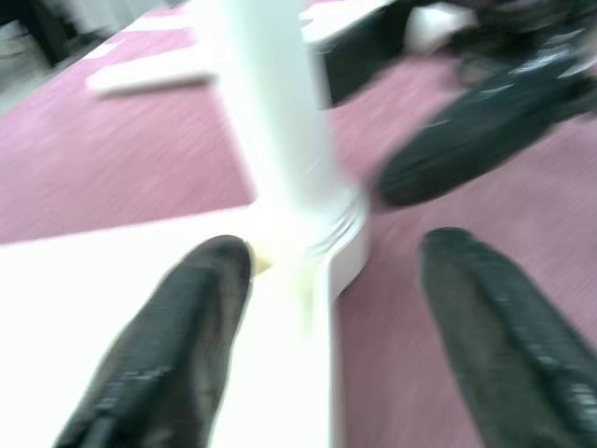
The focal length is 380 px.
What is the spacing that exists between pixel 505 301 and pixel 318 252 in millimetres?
97

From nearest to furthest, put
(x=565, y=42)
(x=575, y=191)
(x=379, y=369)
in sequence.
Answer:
(x=565, y=42) < (x=379, y=369) < (x=575, y=191)

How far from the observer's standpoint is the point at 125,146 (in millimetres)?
350

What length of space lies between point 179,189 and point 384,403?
0.666 feet

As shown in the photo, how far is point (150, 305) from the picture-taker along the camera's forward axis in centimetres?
7.1

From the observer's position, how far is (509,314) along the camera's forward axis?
0.063 m

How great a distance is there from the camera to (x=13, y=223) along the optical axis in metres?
0.304

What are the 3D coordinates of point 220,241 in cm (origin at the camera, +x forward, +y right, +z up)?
(9.6, -2.1, -0.5)

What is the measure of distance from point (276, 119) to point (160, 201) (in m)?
0.175

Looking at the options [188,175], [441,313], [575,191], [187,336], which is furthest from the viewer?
[188,175]

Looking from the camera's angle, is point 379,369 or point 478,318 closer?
point 478,318

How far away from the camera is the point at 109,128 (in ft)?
1.272

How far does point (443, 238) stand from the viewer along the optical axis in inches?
3.85

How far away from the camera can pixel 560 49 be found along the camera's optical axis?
11.0cm

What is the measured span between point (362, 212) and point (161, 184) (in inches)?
7.14

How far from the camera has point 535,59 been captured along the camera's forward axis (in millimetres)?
110

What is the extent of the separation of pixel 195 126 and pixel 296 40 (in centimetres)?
24.1

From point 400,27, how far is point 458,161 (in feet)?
0.290

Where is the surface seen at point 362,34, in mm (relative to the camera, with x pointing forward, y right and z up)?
(160, 25, 79)

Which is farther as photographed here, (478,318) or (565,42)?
(565,42)

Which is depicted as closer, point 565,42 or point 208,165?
point 565,42

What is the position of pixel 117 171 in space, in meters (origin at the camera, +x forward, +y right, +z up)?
(0.321, -0.157, 0.043)

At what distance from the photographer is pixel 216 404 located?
0.076 meters
